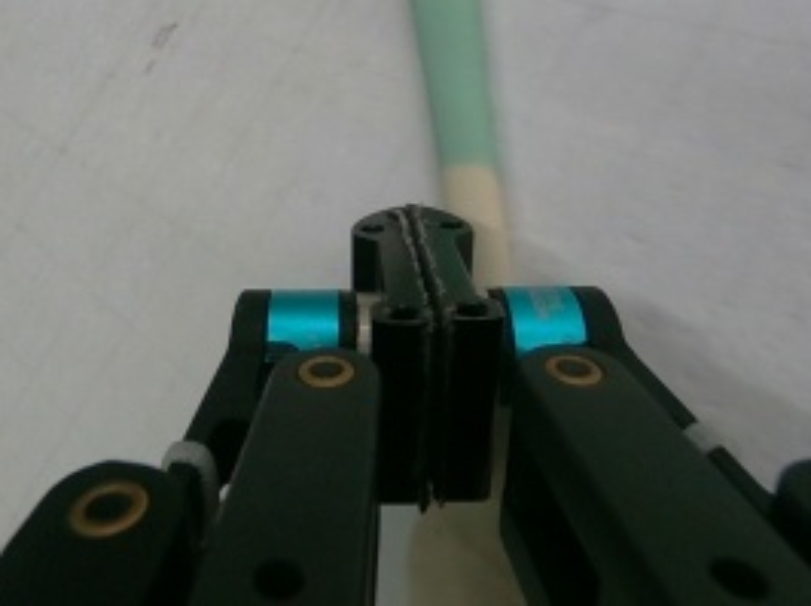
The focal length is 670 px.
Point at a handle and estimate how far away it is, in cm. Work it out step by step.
Location: (452, 41)
Opposite edges: (424, 83), (488, 75)
Span in the image = sqrt((488 - 424)^2 + (83 - 75)^2) = 64 px
Actual span ≈ 1.2 cm
Distance from the camera = focal length * actual span / span in the image = 670 * 1.2 / 64 = 12.6 cm
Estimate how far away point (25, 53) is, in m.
0.210
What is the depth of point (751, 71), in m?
0.097
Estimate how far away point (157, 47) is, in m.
0.175
